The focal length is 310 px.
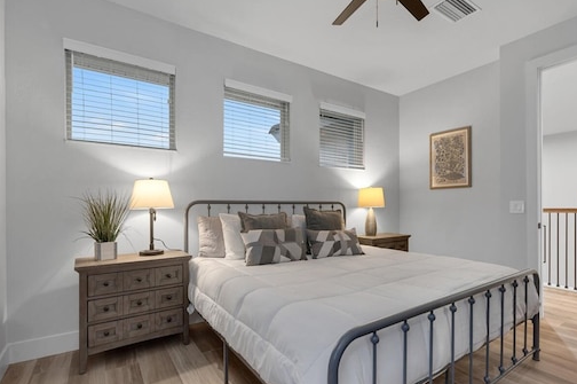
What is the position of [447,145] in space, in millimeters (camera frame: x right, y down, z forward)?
(2224, -647, 4113)

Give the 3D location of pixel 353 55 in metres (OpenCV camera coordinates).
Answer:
(0.78, -1.59, 3.64)

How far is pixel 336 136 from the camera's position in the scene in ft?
14.0

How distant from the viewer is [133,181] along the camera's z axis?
115 inches

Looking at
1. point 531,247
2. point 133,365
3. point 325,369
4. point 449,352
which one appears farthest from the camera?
point 531,247

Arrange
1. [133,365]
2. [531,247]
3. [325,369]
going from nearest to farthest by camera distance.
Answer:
[325,369] → [133,365] → [531,247]

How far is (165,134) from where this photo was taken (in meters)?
3.13

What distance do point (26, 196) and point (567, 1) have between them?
4735 millimetres

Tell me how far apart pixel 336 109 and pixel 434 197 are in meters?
1.90

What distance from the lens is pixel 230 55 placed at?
347cm

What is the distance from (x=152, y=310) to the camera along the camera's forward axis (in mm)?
2508

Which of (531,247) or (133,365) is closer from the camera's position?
(133,365)

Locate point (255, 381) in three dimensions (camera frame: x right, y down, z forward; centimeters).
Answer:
(-21, 129, 204)

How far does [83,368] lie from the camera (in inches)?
87.6

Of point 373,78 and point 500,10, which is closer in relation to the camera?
point 500,10

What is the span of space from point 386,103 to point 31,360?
495 centimetres

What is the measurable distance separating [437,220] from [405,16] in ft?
8.77

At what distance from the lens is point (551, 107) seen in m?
4.90

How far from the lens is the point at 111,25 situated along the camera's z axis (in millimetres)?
2932

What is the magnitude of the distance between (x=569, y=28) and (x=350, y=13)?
7.48 feet

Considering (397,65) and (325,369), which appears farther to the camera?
(397,65)

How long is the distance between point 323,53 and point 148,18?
178 cm

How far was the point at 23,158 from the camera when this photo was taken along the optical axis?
255cm
